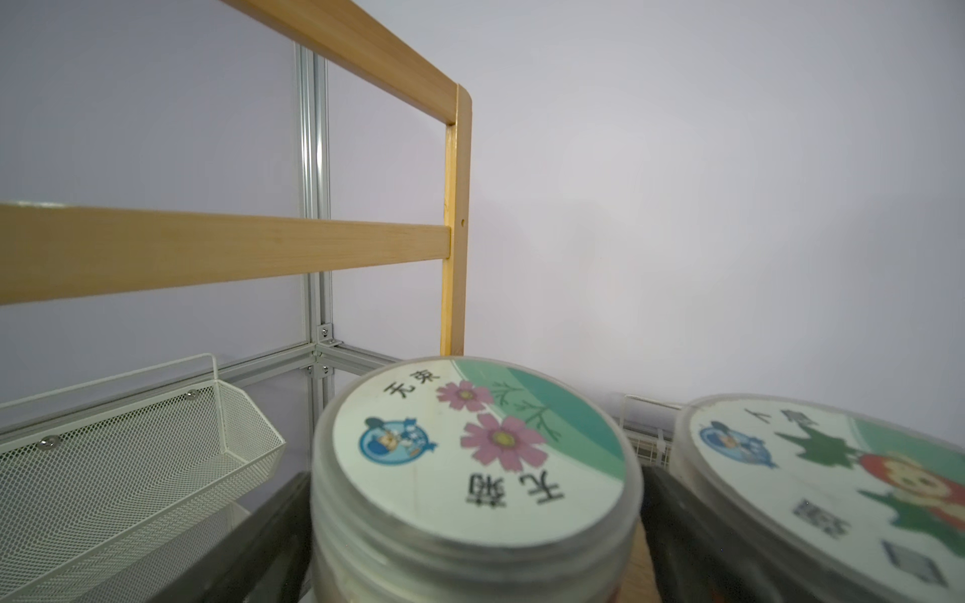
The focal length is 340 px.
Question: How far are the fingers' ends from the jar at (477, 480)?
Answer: The fingertips are 1.0 in from the jar at (477, 480).

